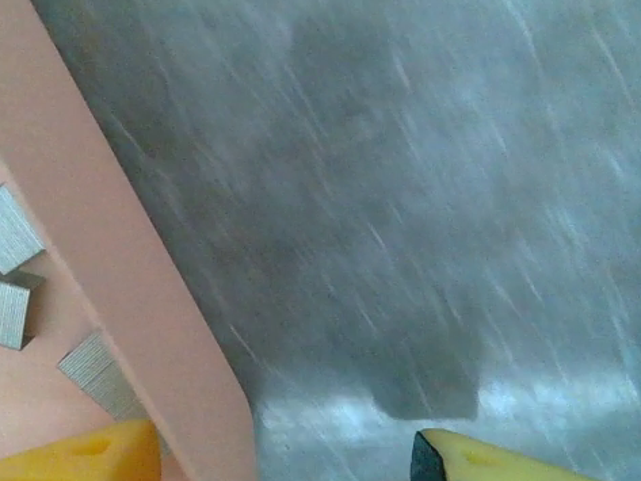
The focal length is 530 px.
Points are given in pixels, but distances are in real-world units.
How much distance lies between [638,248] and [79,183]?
9.1 cm

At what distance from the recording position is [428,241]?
0.094 metres

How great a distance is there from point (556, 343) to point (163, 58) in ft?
0.278

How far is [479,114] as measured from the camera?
0.290ft

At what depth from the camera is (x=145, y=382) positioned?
0.062m

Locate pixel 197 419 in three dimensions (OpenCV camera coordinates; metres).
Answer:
(-0.017, 0.025, 0.072)

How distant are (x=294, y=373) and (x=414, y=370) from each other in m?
0.022

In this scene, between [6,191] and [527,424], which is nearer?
[6,191]

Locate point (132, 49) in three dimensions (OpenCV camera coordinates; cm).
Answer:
(-3.0, -3.1, 8.4)

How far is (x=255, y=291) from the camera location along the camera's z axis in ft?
0.314

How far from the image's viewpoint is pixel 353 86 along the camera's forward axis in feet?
0.284

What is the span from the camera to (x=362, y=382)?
3.99 inches

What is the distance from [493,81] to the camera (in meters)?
0.087

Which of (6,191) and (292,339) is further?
(292,339)

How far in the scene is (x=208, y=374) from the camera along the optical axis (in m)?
0.083

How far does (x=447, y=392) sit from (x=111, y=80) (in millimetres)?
82

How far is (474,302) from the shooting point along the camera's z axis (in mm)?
97

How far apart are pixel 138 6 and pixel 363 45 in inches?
1.41

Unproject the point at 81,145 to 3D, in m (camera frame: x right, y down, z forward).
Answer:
(-0.034, -0.013, 0.073)
